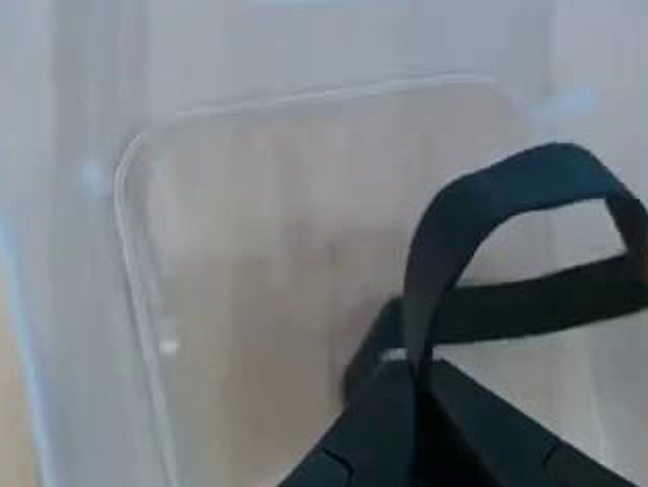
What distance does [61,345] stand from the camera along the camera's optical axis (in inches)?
6.27

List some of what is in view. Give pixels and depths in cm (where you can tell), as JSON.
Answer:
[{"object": "bin", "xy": [52, 361], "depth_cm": 15.9}, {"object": "black rubber band", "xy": [528, 258]}]

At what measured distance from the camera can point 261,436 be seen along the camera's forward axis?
6.57 inches

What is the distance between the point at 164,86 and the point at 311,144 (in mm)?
39

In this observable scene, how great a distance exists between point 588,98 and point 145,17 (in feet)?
0.409

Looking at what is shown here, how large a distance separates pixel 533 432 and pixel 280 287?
0.331 feet

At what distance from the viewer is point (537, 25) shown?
0.630 ft

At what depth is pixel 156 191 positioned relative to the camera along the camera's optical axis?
0.546 ft

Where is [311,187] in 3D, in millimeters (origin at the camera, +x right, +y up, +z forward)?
(-3, 14, 175)

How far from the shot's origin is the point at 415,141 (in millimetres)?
182

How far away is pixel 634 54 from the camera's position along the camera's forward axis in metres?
0.198

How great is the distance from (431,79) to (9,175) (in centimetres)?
11.0

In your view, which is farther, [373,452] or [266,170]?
[266,170]

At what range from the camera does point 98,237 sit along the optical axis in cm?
16.3

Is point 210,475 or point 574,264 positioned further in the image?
point 574,264

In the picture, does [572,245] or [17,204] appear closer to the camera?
[17,204]

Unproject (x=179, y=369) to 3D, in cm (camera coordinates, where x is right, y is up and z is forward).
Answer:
(-3.5, -3.1, 16.4)

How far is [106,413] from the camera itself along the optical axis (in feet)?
0.525
